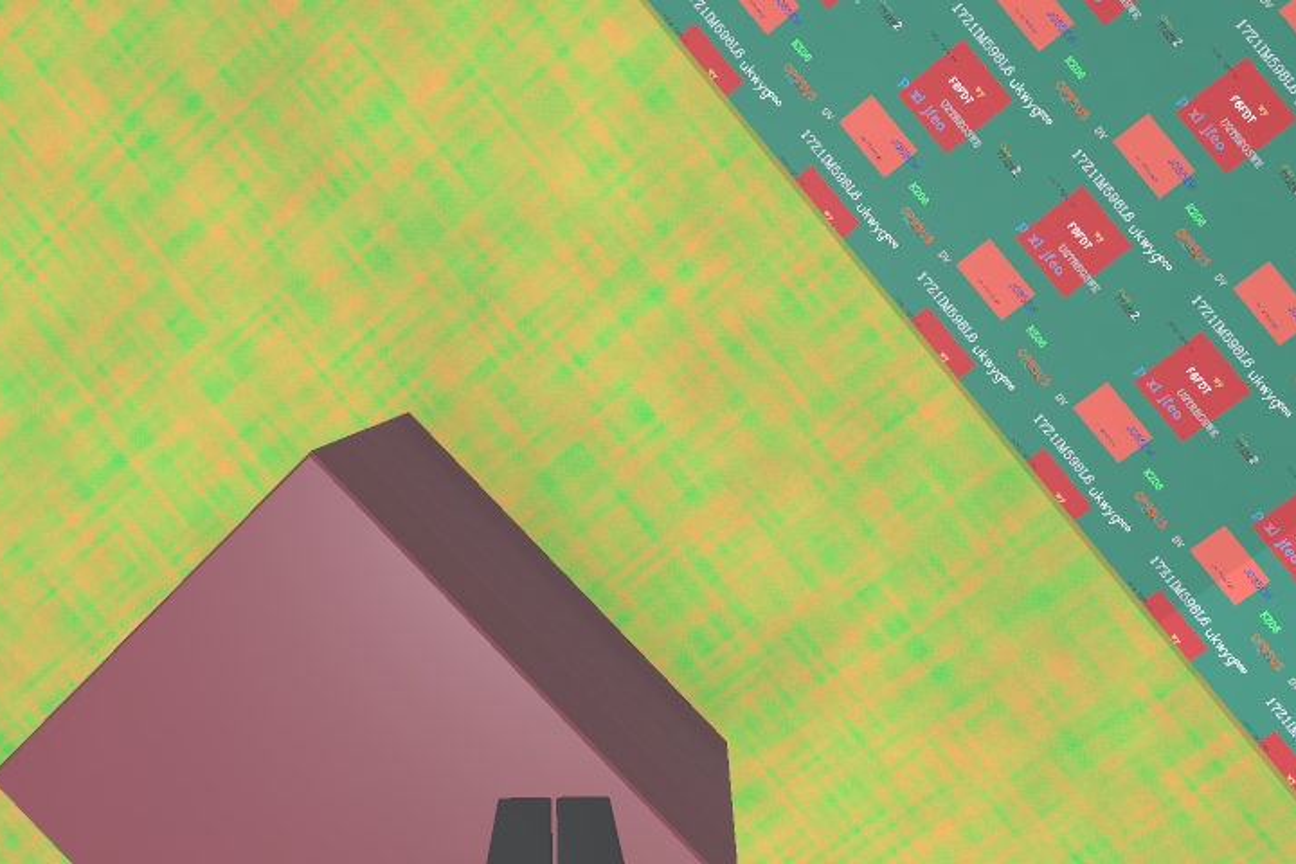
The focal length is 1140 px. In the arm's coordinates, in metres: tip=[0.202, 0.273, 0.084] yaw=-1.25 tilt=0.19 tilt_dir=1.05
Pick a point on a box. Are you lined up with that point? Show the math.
Box: at (369, 692)
Where the gripper would land: (617, 590)
Offset right in the image ≈ -0.049 m
Offset up in the image ≈ -0.001 m
Image right, in the arm's axes = (cos(yaw), sin(yaw)) = (cos(-1.25), sin(-1.25)) = (0.315, -0.949)
Image up, in the arm's axes = (-sin(yaw), cos(yaw)) = (0.949, 0.315)
Move = offset right × image right + offset up × image up = -0.049 × (0.315, -0.949) + (-0.001) × (0.949, 0.315) = (-0.016, 0.046) m
Goal = tip + move = (0.202, 0.273) + (-0.016, 0.046) = (0.186, 0.319) m
Distance to move = √((-0.016)² + 0.046²) = 0.049 m
Lined up (within 0.02 m)? 0.049 ≥ 0.02, so no
